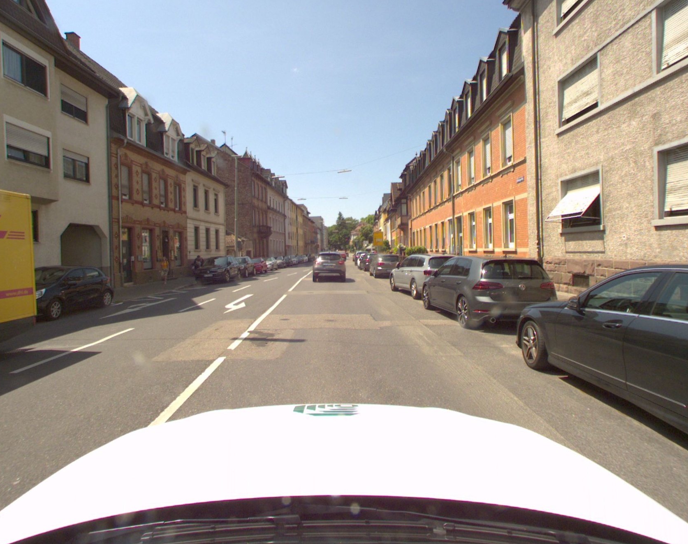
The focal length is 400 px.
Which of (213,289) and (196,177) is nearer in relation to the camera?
(213,289)

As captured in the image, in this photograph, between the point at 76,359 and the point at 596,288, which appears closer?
the point at 596,288

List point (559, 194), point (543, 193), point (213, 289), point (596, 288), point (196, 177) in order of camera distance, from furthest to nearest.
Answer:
point (196, 177) > point (213, 289) > point (543, 193) > point (559, 194) > point (596, 288)

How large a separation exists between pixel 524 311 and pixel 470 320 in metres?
2.50

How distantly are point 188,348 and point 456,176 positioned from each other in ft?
68.7

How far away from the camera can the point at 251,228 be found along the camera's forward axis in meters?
47.7

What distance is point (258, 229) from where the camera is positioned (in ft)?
169

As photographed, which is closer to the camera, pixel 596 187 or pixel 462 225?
pixel 596 187

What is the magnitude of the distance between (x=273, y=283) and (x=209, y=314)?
10.3 meters

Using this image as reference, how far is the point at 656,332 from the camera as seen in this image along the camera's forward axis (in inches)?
133

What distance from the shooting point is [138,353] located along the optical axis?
6063 mm

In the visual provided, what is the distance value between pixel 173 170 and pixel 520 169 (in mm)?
21808

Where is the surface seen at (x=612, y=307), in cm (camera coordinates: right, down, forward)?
(258, 33, 406)

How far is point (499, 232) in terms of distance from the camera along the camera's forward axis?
17.5 meters

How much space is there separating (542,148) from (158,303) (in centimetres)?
1402

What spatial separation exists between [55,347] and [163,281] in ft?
59.7

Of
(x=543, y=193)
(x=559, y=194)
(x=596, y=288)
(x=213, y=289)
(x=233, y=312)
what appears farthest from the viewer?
(x=213, y=289)

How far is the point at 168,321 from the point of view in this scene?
9251 millimetres

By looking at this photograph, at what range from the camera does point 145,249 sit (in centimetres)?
2305

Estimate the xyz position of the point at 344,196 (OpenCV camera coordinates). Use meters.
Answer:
(-0.28, -11.28, 59.66)

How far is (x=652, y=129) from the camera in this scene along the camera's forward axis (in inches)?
350

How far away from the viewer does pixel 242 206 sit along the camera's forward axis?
47.5 m

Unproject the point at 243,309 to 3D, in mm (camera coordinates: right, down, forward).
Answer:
(-2767, 995, 10726)
